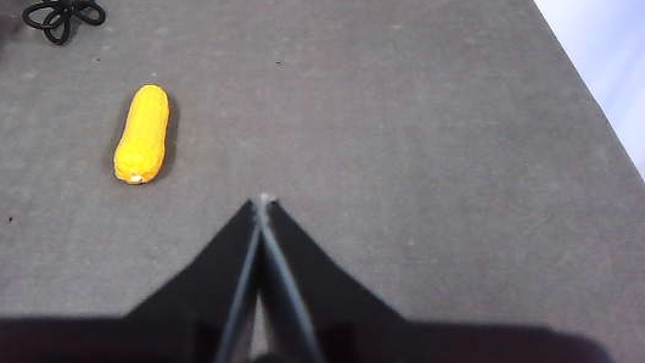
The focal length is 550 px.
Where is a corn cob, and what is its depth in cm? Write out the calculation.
Pixel: (142, 134)
Endpoints: (123, 130), (167, 140)
Size in pixels = sqrt((167 - 123)^2 + (140 - 130)^2) = 45 px
Physical size ≈ 4.4 cm
Depth = focal length * physical size / size in pixels = 550 * 4.4 / 45 = 53.8 cm
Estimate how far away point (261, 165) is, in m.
0.561
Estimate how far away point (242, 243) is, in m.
0.104
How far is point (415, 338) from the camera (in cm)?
5.6
